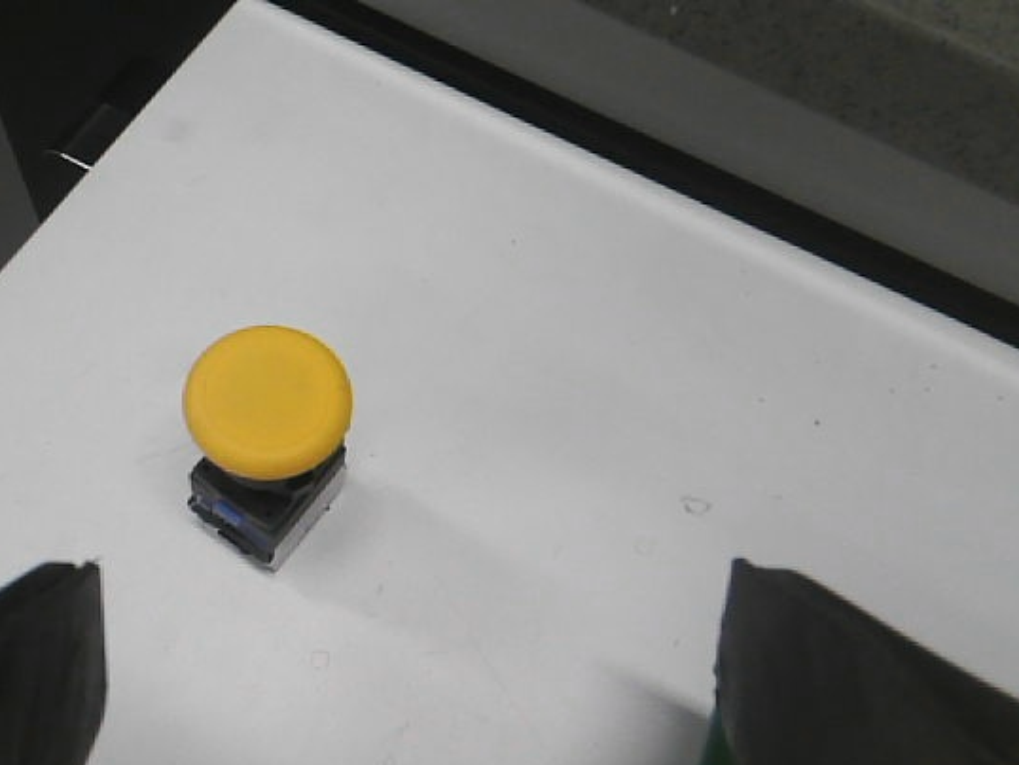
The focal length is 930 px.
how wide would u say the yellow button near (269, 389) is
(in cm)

roughly 3.7 centimetres

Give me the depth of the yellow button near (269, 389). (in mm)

Approximately 210 millimetres.

